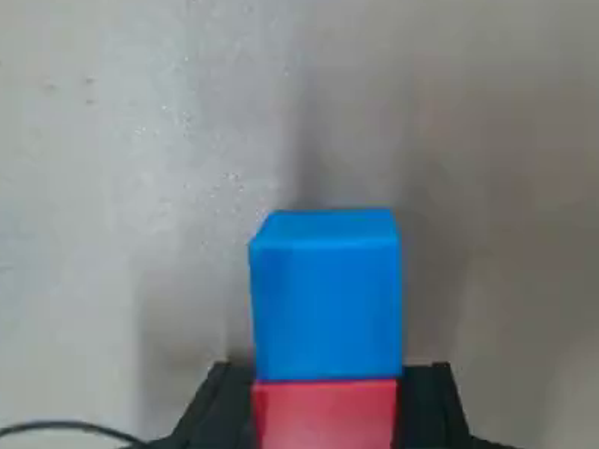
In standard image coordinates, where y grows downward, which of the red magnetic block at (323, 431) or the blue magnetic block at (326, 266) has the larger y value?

the red magnetic block

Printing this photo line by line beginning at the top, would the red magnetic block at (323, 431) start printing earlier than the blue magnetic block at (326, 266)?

no

